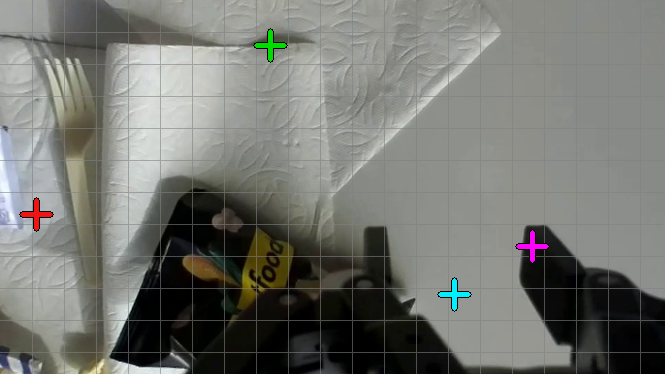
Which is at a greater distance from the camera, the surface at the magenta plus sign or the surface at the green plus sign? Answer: The surface at the green plus sign
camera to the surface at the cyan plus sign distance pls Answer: Approx. 37.5 cm
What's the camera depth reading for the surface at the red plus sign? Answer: Approx. 36.1 cm
